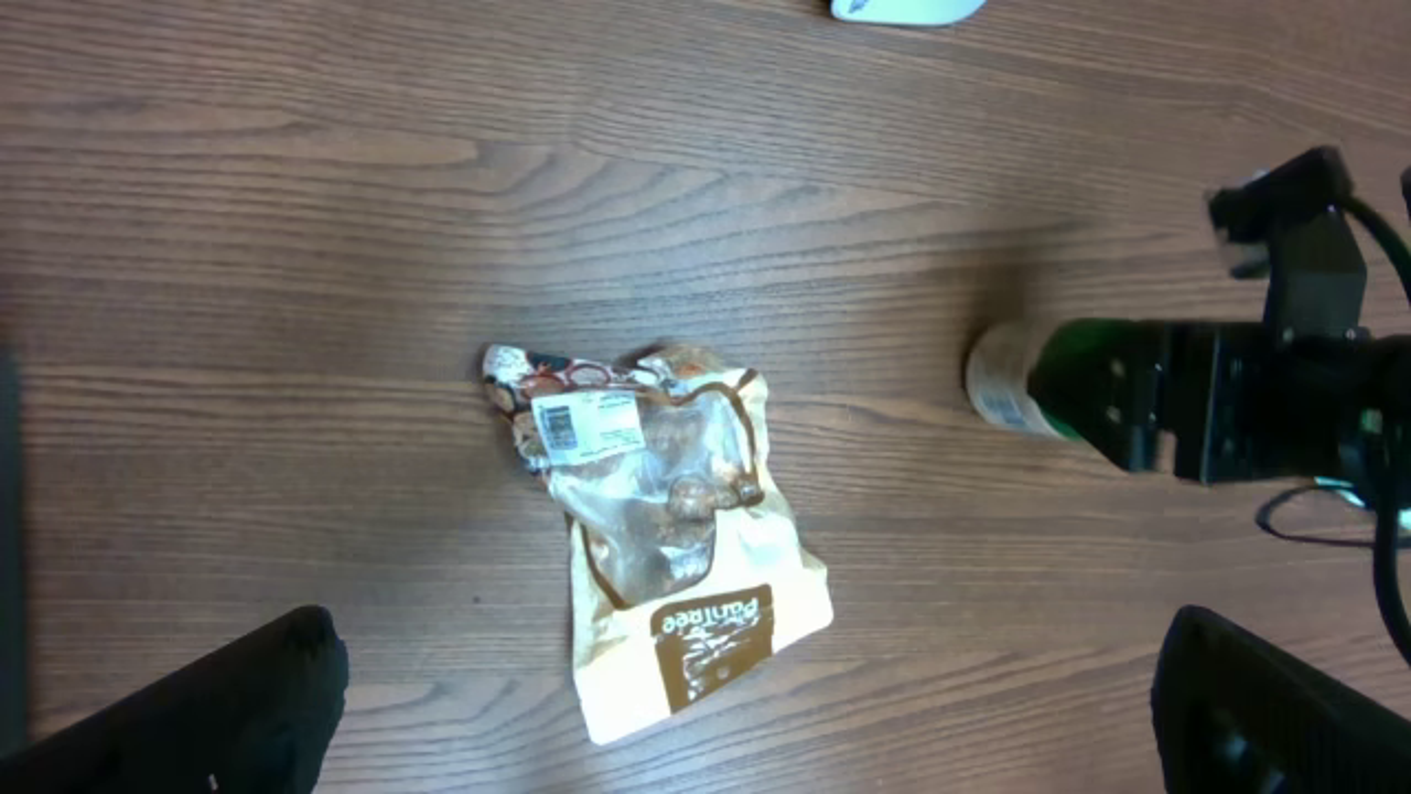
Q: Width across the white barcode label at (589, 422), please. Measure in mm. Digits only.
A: 33
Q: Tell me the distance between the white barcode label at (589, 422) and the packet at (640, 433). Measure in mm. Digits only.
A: 26
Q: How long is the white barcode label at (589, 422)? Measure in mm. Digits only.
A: 48
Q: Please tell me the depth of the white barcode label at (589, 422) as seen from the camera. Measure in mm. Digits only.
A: 347
